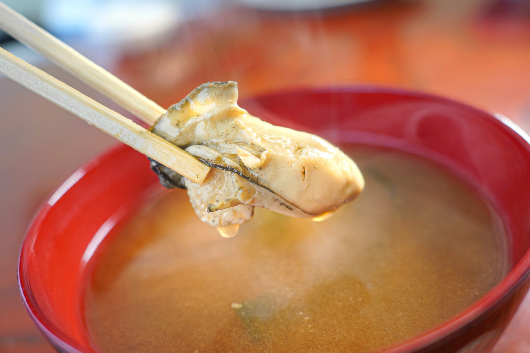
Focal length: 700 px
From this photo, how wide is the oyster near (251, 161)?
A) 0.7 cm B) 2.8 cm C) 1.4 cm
B
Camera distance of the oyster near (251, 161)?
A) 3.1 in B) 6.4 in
B
